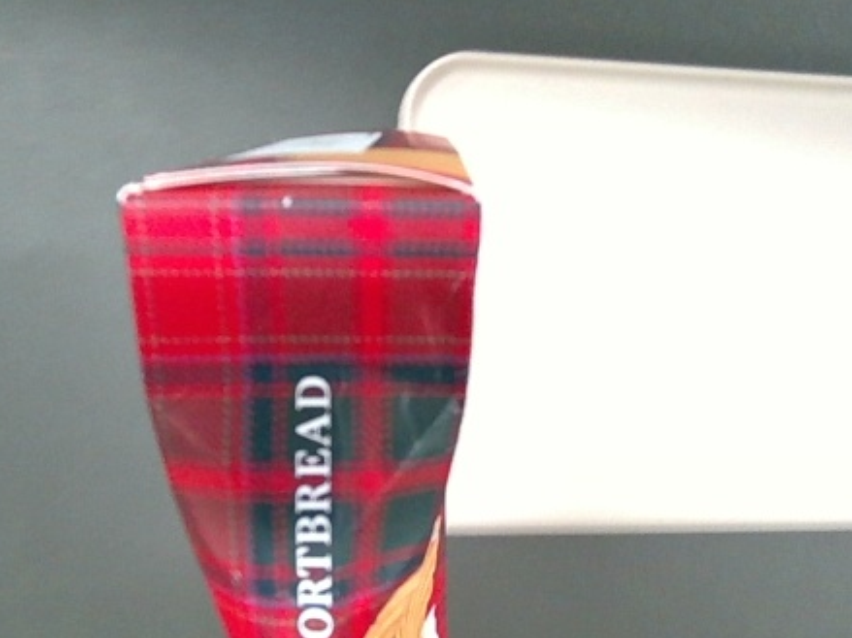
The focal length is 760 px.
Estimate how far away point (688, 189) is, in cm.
41.6
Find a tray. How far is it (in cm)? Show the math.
Pixel: (736, 286)
Edges: (702, 68), (702, 530)
Size in the image = 530 - 68 = 462 px
Actual size ≈ 27.1 cm
Depth = focal length × actual size / size in the image = 760 × 27.1 / 462 = 44.6 cm
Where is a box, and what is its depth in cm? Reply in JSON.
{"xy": [319, 462], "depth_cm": 9.0}
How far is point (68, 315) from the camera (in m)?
0.405
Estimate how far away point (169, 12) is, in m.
0.377
